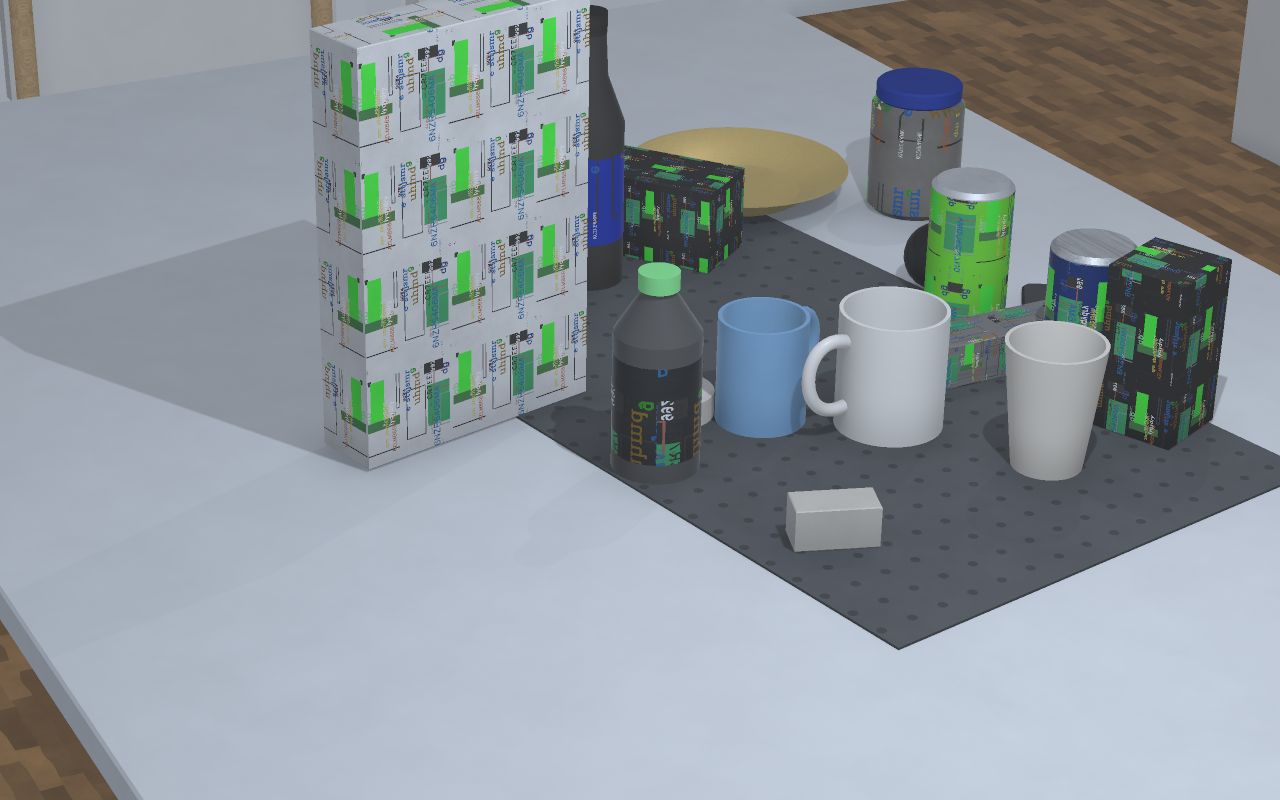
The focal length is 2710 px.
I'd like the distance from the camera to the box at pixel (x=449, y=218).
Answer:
1.91 m
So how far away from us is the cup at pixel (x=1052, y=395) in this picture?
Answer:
1.91 m
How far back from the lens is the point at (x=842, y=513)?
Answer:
1.84 m
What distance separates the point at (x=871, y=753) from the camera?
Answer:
1.63 m
